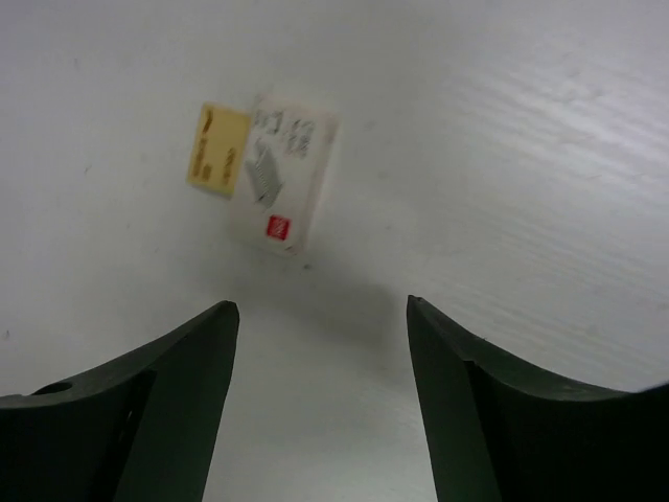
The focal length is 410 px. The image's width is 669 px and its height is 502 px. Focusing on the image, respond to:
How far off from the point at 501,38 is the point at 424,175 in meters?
0.056

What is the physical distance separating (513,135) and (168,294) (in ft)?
0.521

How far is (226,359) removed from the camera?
0.133m

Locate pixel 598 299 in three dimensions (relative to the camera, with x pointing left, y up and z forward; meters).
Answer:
(-0.100, -0.017, 0.157)

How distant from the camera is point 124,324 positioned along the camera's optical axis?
193 mm

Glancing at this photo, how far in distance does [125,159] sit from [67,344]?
9.7 centimetres

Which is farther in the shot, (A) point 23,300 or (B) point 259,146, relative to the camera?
(A) point 23,300

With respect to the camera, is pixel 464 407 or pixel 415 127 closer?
pixel 464 407

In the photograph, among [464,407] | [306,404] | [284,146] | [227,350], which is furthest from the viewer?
[306,404]

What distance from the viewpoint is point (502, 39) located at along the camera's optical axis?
149mm

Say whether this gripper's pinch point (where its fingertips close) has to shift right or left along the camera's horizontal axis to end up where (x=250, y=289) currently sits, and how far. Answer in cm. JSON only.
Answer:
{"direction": "left", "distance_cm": 3.2}

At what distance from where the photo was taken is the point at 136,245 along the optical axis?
0.186 meters

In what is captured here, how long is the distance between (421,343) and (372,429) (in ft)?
0.248

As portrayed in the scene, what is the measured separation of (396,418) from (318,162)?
11.3 cm

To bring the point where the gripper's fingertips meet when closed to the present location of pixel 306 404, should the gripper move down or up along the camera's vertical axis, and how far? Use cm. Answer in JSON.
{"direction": "down", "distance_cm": 4.8}

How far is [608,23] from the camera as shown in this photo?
0.468 ft

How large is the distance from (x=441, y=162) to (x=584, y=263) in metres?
0.066

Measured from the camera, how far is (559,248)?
157mm

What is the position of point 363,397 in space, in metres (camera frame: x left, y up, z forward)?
(-0.012, -0.062, 0.179)

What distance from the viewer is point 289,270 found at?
17.6 cm

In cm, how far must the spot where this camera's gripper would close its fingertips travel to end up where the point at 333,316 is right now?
2.8

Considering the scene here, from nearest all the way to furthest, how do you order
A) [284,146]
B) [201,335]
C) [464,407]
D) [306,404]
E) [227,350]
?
[464,407]
[201,335]
[227,350]
[284,146]
[306,404]

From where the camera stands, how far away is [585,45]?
0.475ft

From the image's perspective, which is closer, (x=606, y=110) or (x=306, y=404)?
(x=606, y=110)

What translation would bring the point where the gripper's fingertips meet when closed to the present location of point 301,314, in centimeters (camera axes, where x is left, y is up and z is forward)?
(1.0, -0.7, 2.9)

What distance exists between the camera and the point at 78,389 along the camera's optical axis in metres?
0.072

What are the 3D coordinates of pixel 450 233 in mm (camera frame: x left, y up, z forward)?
(-45, 8, 162)
